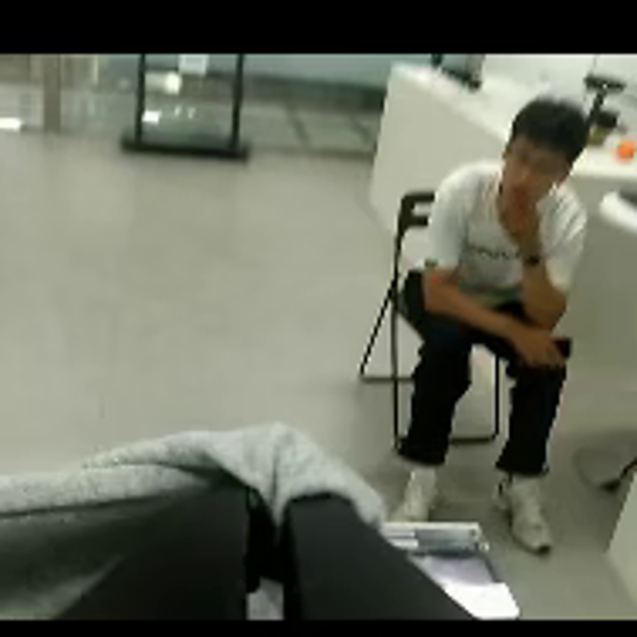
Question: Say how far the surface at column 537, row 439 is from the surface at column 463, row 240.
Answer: 642 mm.

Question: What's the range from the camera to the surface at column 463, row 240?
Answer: 2328 mm.

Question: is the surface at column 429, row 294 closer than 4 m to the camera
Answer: Yes.

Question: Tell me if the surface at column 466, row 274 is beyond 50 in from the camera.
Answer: Yes.

